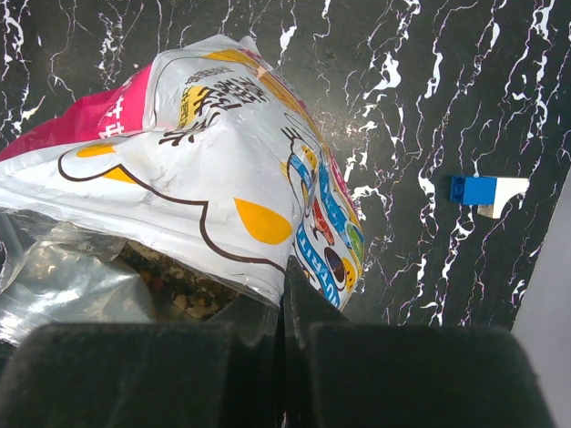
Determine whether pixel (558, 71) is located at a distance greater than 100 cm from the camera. Nope.
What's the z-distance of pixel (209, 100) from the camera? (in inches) 6.0
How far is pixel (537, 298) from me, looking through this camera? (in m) 0.474
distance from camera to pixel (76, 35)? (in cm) 38.4
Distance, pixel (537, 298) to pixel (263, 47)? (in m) 0.477
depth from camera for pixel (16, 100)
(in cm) 39.2
